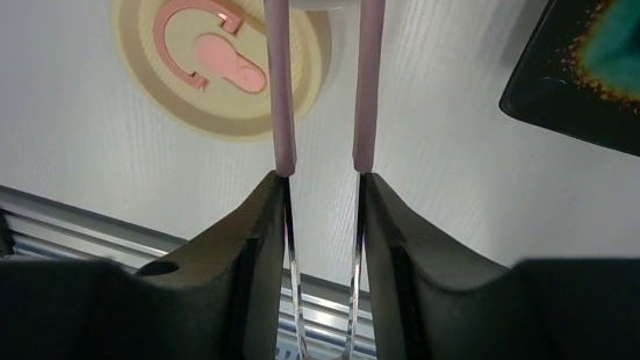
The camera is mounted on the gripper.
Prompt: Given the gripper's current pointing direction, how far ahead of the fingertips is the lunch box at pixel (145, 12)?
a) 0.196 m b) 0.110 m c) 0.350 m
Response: b

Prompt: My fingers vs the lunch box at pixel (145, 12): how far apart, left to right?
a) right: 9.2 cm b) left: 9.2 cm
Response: b

